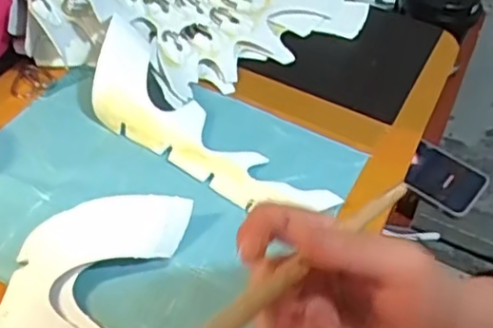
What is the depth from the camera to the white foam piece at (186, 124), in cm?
51.1
